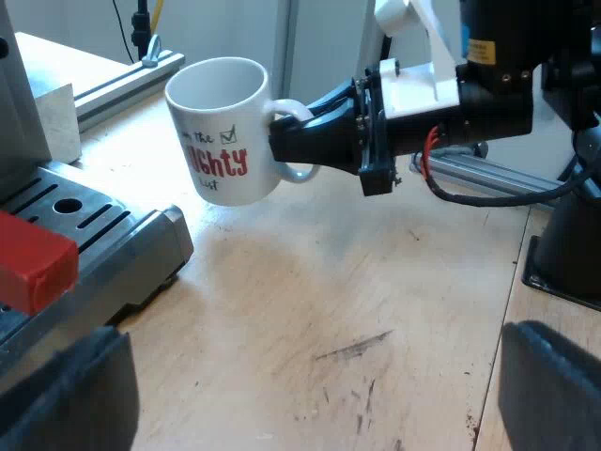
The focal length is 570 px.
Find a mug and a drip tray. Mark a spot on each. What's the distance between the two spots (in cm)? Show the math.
Mug: pixel (218, 146), depth ~ 42.4 cm
Drip tray: pixel (134, 248), depth ~ 38.8 cm
Gap across the image ~ 9.1 cm
Depth gap = 42.4 - 38.8 = 3.6 cm
Total distance = sqrt(gap across the image**2 + depth gap**2) = sqrt(9.1**2 + 3.6**2) = 9.8 cm
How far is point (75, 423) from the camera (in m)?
0.09
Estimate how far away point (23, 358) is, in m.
0.31
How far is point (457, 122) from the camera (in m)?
0.38
